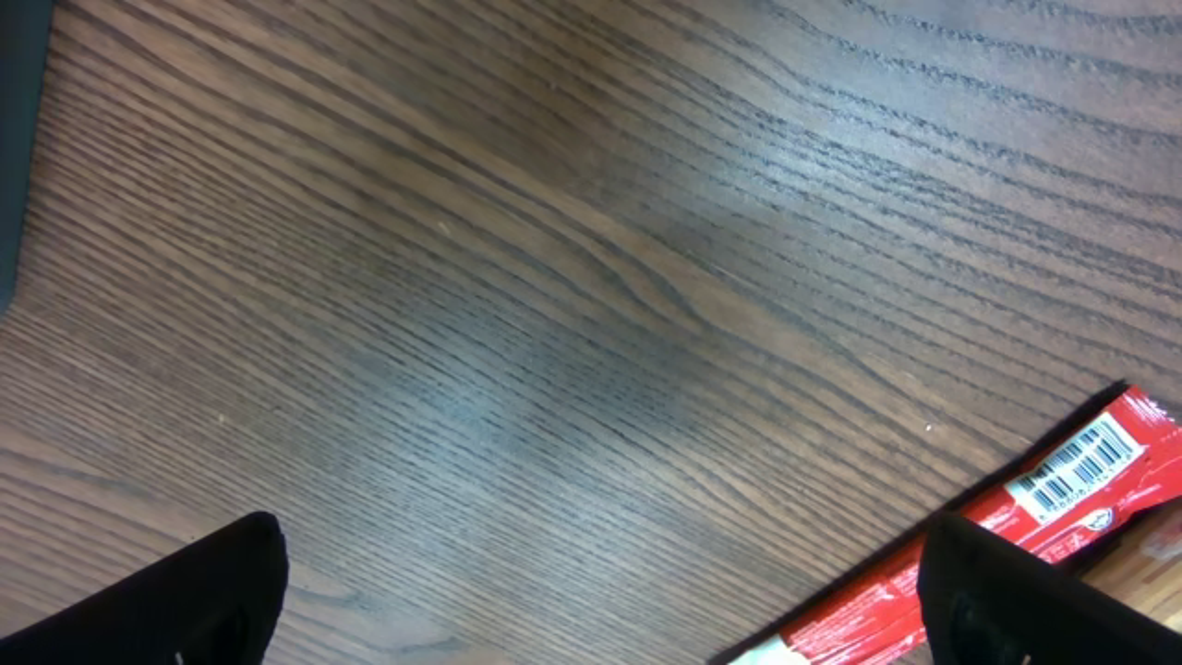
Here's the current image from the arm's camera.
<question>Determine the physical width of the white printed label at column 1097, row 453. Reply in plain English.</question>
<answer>1.5 cm wide.</answer>
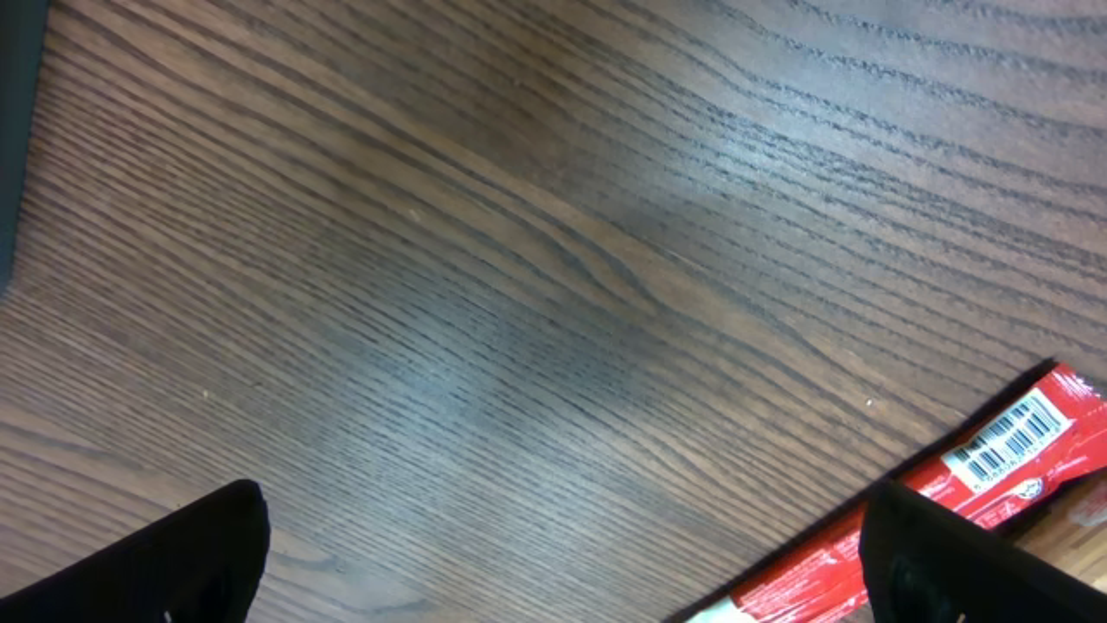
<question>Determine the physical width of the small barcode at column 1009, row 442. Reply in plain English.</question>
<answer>1.4 cm wide.</answer>
